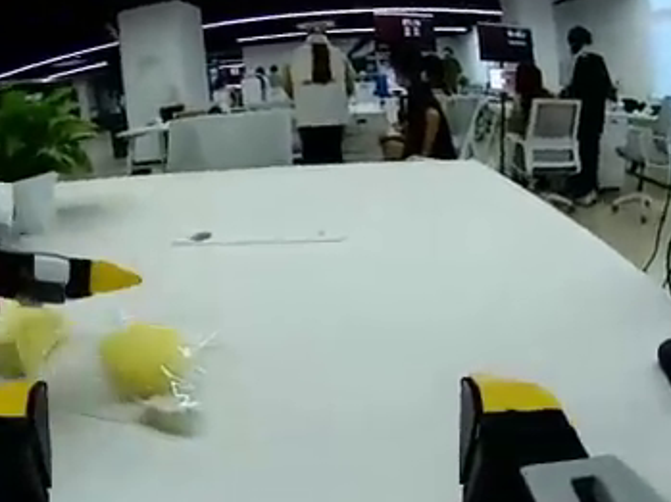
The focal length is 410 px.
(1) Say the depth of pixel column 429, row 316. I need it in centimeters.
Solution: roughly 43.1 cm
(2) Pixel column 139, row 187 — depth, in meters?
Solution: roughly 1.041 m
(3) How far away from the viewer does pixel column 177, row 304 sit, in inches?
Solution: roughly 18.1 in
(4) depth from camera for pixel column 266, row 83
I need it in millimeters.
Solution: roughly 4833 mm
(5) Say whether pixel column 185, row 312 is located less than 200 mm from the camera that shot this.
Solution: nope
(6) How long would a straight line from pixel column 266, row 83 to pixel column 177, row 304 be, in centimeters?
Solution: roughly 494.5 cm
